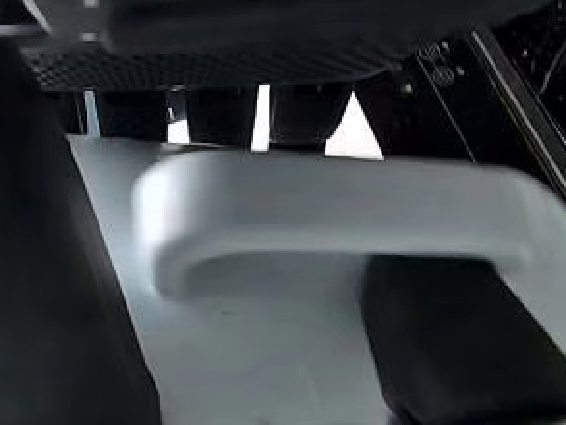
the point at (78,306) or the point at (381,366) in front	The point at (78,306).
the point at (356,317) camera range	8.9 cm.
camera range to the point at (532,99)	47.2 cm.
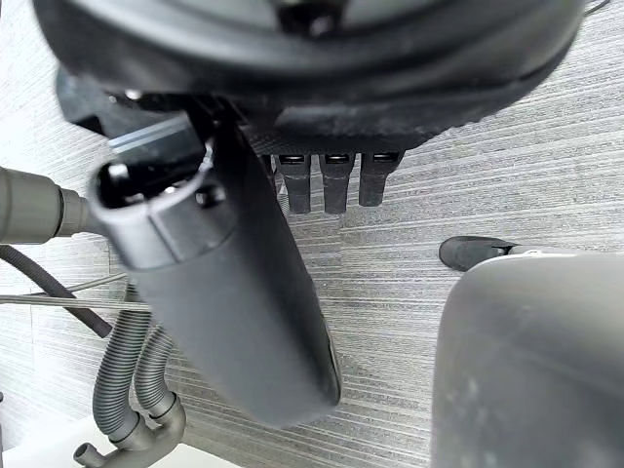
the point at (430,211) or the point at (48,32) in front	The point at (48,32).
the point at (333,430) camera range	68.2 cm.
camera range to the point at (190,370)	88.5 cm.
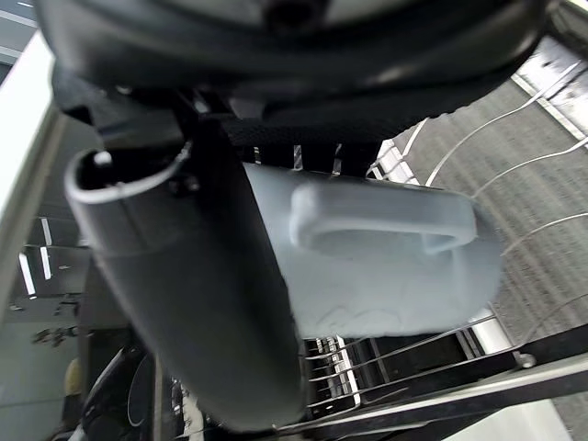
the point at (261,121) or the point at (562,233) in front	The point at (261,121).
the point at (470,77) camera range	5.0 cm.
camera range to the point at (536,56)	53.5 cm.
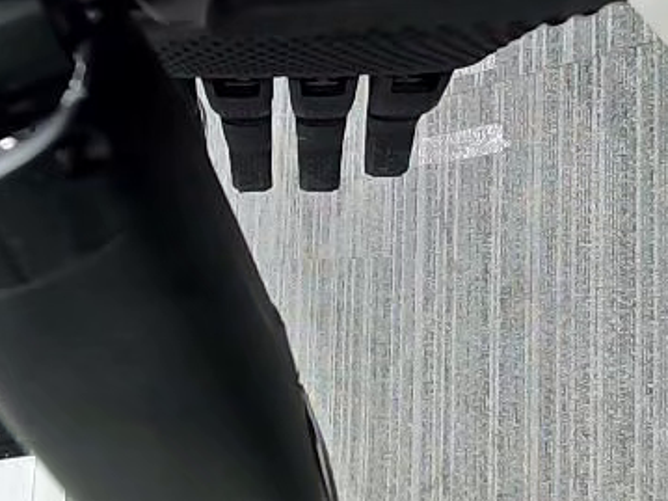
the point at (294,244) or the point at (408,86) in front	The point at (408,86).
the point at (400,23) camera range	6.0 cm.
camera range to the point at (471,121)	78.7 cm.
